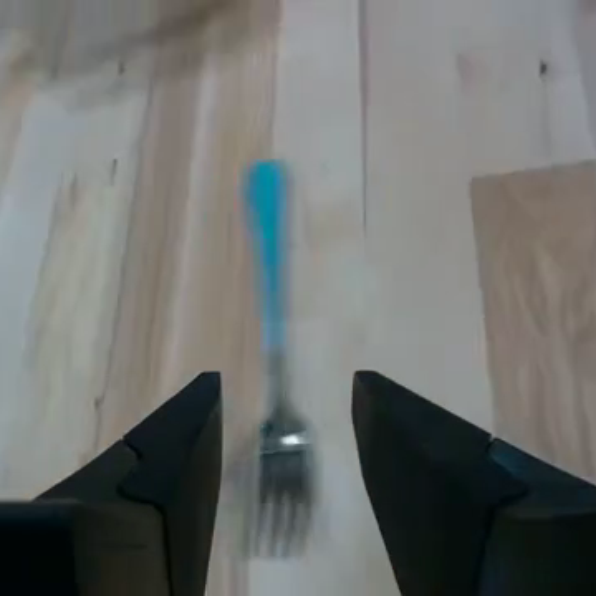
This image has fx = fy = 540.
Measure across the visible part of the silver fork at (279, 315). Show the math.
Actual size ~ 17.1 cm
Edge pixels: (278, 162), (282, 555)
Apparent size = sqrt((282 - 278)**2 + (555 - 162)**2) = 393 px
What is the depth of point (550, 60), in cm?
22.5
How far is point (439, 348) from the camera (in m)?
0.199
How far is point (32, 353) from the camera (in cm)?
27.2
